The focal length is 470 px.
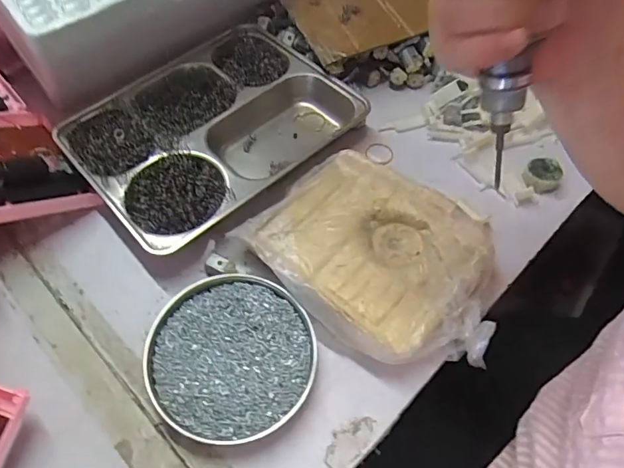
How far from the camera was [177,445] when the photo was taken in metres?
0.36

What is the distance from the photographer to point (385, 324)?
1.284 ft

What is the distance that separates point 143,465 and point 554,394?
0.32 metres

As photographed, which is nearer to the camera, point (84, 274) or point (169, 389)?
point (169, 389)

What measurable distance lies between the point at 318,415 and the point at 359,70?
40.3 cm

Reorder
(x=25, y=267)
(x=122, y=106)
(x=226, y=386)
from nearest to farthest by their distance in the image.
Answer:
1. (x=226, y=386)
2. (x=25, y=267)
3. (x=122, y=106)

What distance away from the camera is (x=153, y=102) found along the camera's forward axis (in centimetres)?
54.1

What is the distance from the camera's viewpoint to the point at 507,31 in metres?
0.21

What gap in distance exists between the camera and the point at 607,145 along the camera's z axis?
325 millimetres

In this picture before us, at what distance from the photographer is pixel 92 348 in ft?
1.29

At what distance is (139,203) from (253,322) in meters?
0.16

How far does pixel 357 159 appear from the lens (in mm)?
474

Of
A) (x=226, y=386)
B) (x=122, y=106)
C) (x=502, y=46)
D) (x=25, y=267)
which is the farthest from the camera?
(x=122, y=106)

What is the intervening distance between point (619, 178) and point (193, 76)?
439mm

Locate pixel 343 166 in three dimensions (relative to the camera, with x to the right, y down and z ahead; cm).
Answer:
(3.1, -6.7, 47.5)

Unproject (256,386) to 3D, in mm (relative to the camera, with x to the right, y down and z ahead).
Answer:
(-44, 118, 366)

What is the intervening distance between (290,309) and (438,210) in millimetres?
162

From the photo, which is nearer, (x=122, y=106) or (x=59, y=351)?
(x=59, y=351)

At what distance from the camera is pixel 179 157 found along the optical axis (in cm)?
47.4

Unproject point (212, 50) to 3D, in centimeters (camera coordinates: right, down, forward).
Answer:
(-11.9, -22.0, 56.0)

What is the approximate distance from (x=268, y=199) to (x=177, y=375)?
18.0cm

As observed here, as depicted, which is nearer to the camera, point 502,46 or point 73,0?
point 502,46

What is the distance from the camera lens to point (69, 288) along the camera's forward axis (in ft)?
1.41
